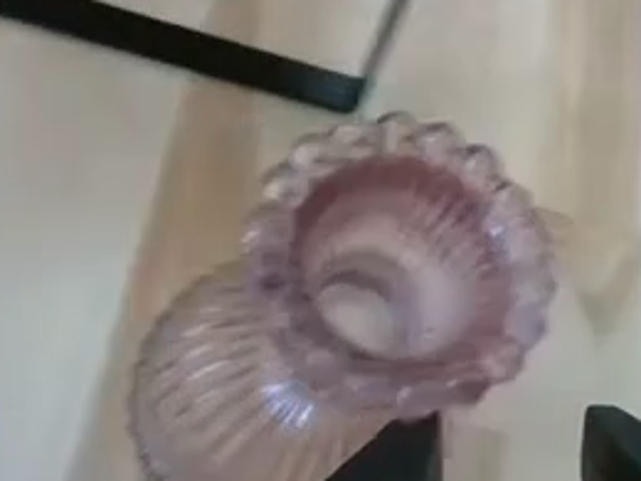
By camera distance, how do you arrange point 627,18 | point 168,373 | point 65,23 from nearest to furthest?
point 168,373 < point 65,23 < point 627,18

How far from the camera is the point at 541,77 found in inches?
8.99

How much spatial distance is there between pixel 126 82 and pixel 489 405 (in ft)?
0.382

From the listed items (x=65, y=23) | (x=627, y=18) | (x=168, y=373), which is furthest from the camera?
(x=627, y=18)

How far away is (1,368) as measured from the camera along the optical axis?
172 millimetres

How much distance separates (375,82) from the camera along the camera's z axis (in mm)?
217

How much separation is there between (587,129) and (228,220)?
106 mm

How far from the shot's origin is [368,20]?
0.735ft

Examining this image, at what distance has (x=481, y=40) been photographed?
22.9cm

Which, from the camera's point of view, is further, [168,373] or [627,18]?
[627,18]

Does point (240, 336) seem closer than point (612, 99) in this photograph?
Yes

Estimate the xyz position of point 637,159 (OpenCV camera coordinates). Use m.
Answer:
(0.092, -0.024, 0.224)

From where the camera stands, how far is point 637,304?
0.206 m

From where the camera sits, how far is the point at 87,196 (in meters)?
0.190

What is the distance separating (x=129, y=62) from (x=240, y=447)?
9.7 cm

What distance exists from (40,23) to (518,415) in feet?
0.484

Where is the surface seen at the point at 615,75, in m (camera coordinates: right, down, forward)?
(0.089, -0.050, 0.234)

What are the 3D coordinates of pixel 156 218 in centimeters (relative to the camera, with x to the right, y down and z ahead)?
(-3.6, -0.5, 19.1)

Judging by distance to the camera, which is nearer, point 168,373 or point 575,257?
point 168,373

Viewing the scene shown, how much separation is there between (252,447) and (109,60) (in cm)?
9.9

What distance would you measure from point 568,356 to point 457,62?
8.7 cm

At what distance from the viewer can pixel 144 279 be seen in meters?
0.185

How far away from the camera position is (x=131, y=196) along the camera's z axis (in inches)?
7.55
